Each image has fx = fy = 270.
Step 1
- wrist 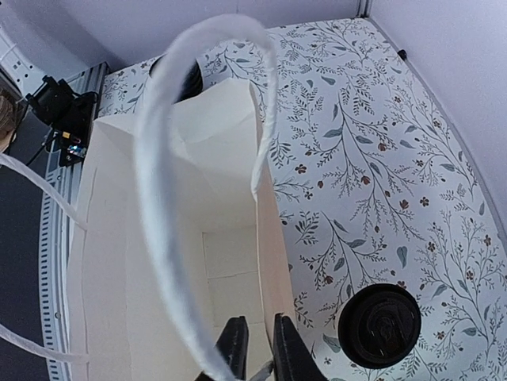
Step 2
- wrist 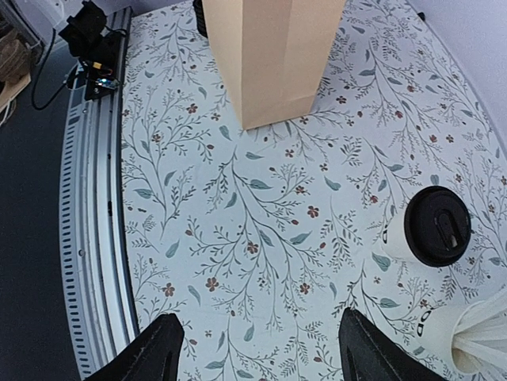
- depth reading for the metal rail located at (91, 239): 37.0 cm.
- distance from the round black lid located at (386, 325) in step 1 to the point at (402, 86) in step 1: 46.9 cm.
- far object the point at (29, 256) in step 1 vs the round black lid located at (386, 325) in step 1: The point at (29, 256) in step 1.
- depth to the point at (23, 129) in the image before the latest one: 55.2 cm.
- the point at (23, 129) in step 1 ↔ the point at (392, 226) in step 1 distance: 90.7 cm.
